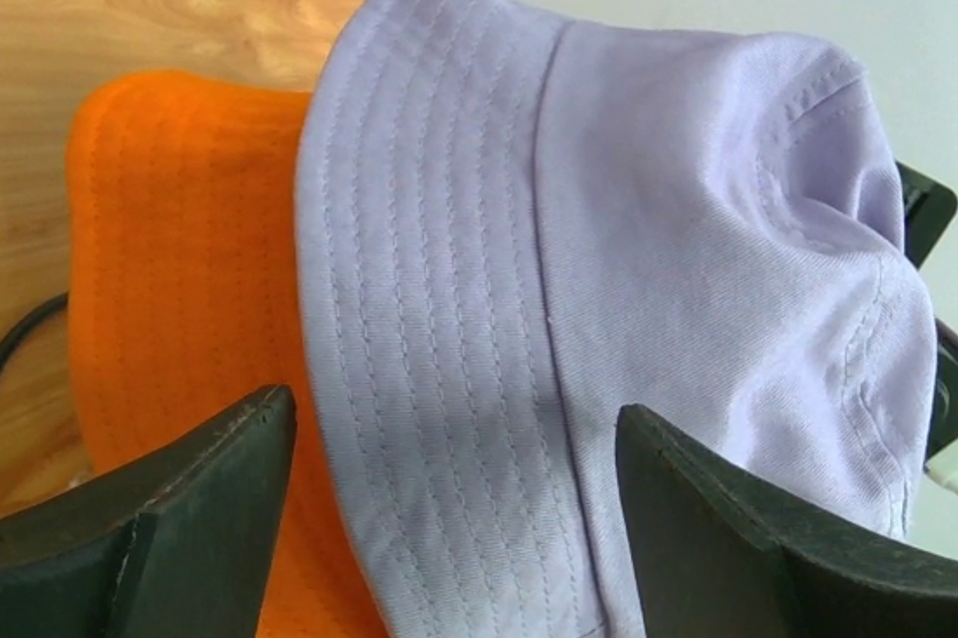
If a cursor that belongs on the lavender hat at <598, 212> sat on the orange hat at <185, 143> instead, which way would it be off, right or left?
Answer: left
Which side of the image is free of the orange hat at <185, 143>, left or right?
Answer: right
